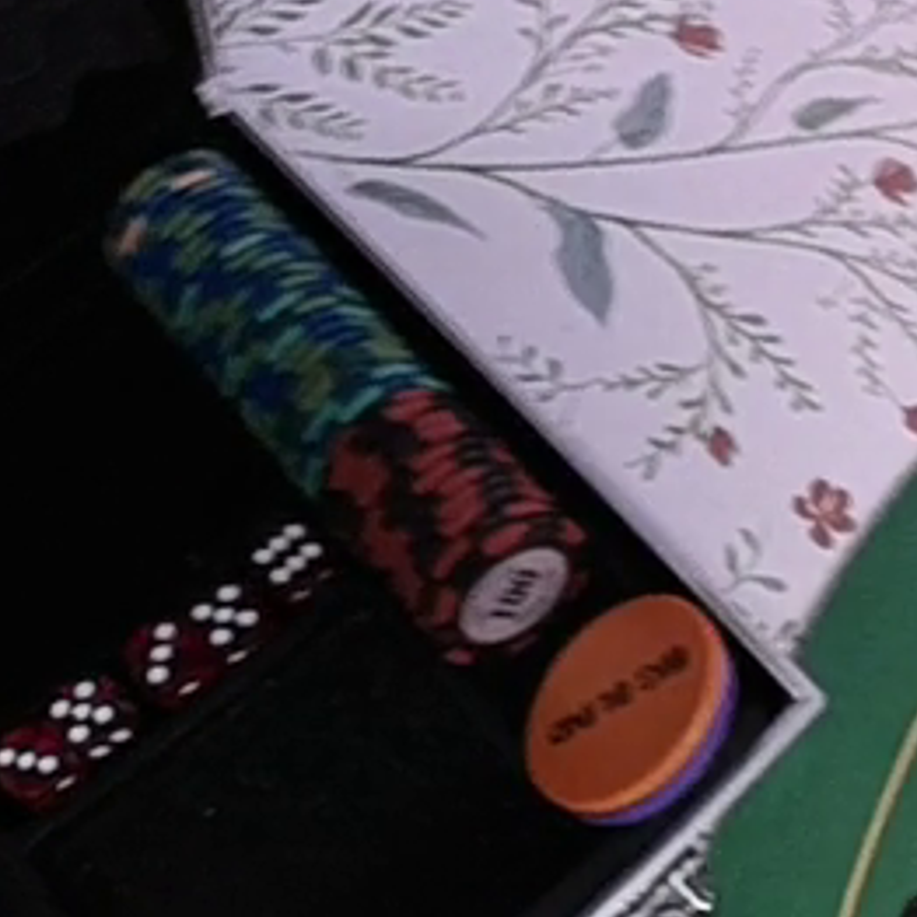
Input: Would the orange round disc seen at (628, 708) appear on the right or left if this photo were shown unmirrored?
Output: right
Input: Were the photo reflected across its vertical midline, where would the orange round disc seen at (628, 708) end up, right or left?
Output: left
